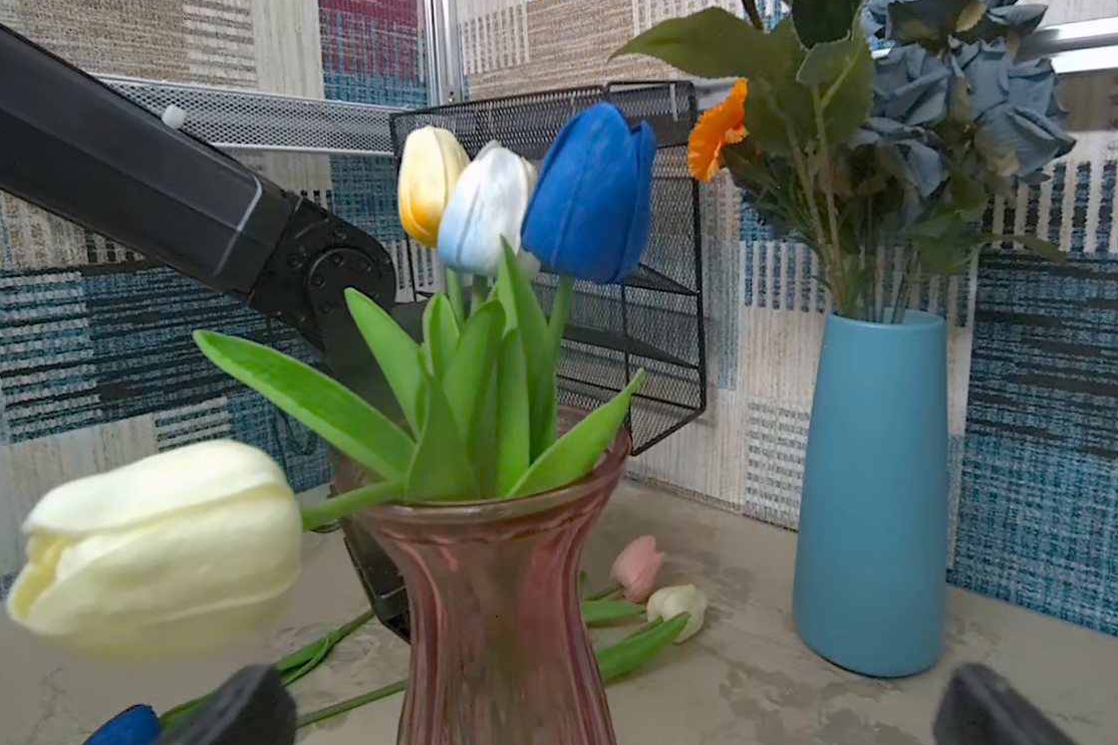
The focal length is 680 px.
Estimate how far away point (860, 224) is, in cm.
44.3
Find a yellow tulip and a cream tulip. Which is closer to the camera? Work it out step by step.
Yellow tulip: pixel (430, 184), depth ≈ 26.4 cm
Cream tulip: pixel (161, 545), depth ≈ 11.5 cm
Comparison: 11.5 < 26.4
Closer to the camera: cream tulip
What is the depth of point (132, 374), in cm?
67.3
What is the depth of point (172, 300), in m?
0.692
